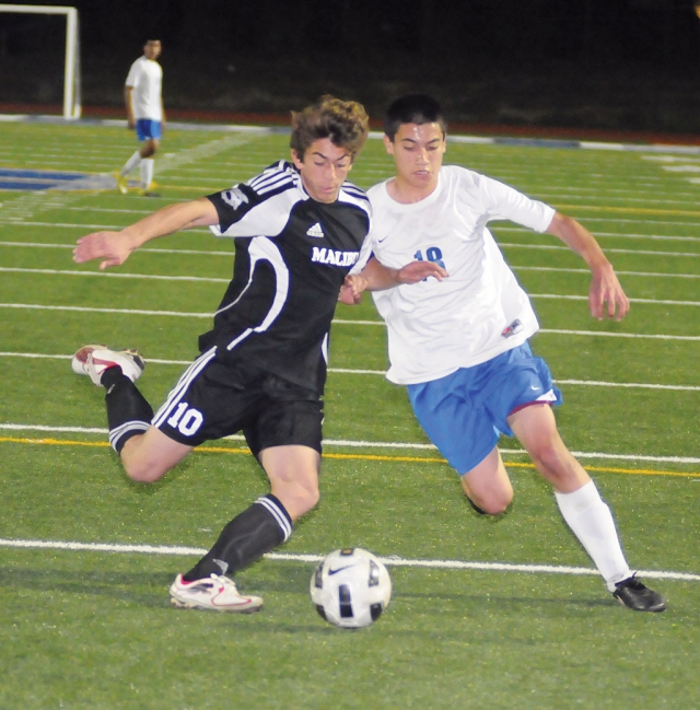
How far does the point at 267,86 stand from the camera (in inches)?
3147

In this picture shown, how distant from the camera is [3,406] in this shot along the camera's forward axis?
14.2 meters

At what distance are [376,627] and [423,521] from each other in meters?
2.44

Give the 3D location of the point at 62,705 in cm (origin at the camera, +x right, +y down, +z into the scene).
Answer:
(-87, 106, 710)

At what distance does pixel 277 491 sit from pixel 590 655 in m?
1.43

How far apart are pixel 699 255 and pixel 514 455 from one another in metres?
14.9

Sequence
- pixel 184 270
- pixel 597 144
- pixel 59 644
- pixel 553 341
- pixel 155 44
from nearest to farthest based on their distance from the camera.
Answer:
1. pixel 59 644
2. pixel 553 341
3. pixel 184 270
4. pixel 155 44
5. pixel 597 144

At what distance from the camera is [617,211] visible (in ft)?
113

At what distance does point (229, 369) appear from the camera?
9.10m

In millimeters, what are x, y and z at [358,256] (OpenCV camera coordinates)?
(33, -392, 9320)

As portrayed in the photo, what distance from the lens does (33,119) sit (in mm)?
63062

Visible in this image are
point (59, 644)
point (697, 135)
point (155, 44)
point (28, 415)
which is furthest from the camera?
point (697, 135)

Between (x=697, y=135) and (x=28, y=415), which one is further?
(x=697, y=135)

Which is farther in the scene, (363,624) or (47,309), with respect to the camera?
(47,309)

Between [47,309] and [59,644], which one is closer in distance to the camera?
[59,644]

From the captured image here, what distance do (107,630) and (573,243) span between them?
240cm

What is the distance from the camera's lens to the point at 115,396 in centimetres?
1100

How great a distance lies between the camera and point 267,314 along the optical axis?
29.6 ft

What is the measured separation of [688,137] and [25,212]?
4672cm

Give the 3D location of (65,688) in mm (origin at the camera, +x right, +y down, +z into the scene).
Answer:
(-890, 1042, 7316)

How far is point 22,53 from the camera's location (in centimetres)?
7875

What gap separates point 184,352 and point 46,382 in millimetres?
2002

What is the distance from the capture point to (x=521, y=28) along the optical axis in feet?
260
